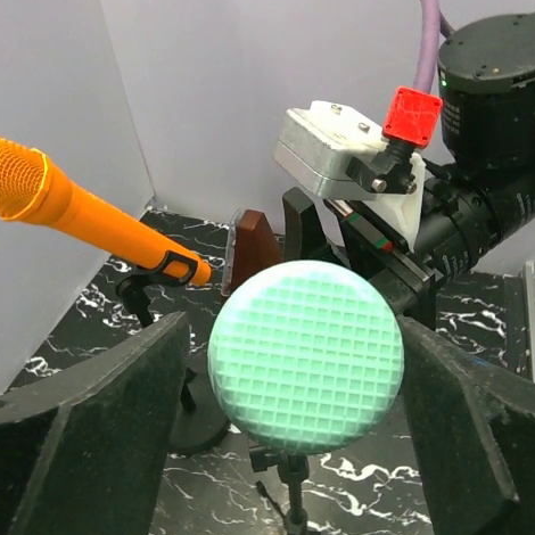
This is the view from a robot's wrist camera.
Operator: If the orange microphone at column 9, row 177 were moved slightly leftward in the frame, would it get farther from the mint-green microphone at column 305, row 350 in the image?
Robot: yes
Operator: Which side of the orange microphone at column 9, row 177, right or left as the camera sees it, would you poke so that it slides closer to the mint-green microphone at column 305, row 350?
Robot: left
